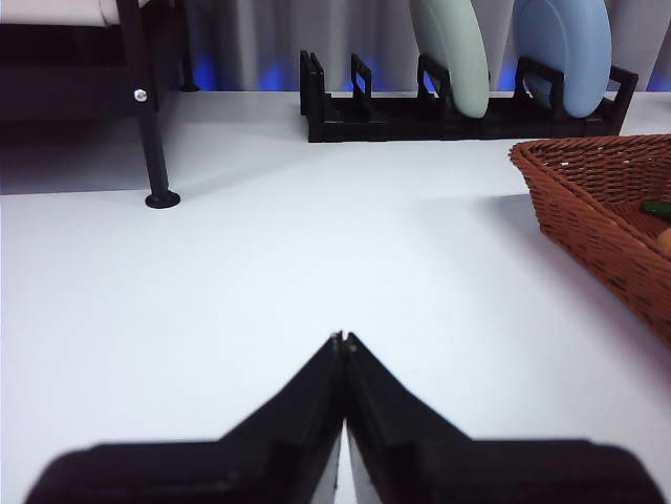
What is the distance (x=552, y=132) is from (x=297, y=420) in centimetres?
61.8

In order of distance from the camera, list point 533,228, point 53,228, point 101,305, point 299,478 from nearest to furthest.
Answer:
point 299,478 → point 101,305 → point 53,228 → point 533,228

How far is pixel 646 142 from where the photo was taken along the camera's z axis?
0.421 metres

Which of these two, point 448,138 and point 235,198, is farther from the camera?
point 448,138

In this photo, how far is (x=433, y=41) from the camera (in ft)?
1.857

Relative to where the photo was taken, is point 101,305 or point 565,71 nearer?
point 101,305

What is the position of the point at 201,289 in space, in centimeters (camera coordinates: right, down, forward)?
(-9.6, 2.5, 32.4)

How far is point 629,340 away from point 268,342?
22.6cm

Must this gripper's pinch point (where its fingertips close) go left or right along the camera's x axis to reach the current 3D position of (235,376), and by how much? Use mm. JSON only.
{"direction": "left", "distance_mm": 59}

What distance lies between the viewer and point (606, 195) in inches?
16.72

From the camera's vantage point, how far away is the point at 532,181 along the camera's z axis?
1.205 ft

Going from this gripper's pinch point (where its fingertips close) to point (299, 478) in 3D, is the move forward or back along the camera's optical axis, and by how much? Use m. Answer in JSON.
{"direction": "back", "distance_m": 0.062}

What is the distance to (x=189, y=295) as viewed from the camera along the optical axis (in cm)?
31.7

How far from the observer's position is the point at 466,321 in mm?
309

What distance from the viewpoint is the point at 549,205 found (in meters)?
0.361

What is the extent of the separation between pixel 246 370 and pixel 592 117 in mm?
563

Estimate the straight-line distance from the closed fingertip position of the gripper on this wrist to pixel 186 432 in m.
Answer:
0.139

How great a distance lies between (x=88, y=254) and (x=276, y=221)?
0.143 m

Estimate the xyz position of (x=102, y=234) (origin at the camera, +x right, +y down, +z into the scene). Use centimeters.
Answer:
(-18.8, -1.4, 37.2)

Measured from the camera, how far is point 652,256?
0.870ft

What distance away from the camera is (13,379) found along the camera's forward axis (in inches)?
9.96

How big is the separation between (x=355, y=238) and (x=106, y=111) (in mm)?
212

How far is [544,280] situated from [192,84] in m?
0.596

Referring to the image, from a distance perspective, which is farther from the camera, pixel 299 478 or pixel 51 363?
pixel 51 363

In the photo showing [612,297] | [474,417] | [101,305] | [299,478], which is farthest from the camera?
[612,297]

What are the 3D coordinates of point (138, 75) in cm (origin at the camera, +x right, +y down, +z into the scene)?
(-14.9, -12.9, 34.8)

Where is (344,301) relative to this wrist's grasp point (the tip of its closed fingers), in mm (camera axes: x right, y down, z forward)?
(1, 6, 187)
